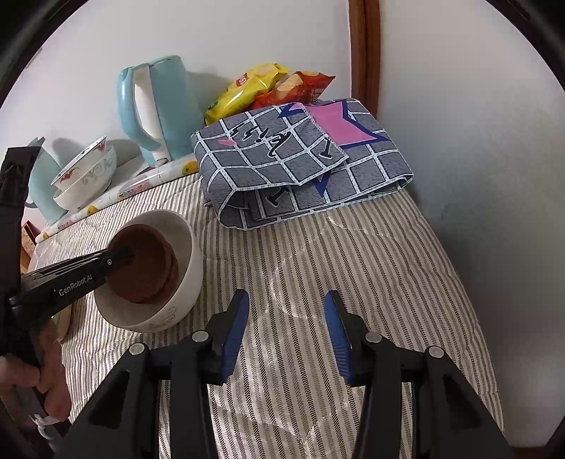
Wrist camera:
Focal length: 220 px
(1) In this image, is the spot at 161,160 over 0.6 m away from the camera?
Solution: No
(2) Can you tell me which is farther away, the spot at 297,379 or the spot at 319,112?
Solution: spot at 319,112
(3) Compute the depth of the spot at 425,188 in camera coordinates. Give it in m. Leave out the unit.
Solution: 0.362
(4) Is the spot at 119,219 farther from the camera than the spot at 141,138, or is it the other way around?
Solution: spot at 119,219
